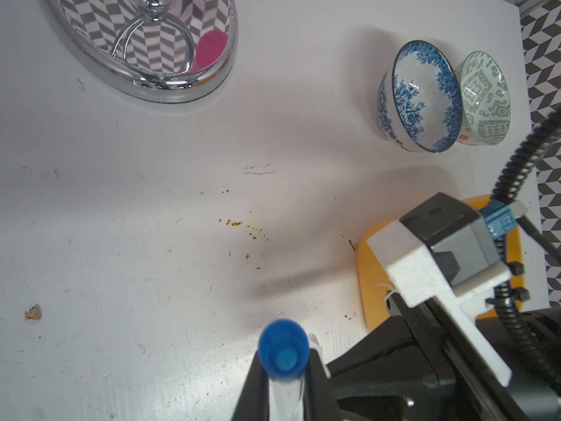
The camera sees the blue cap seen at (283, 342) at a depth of 0.08 m.
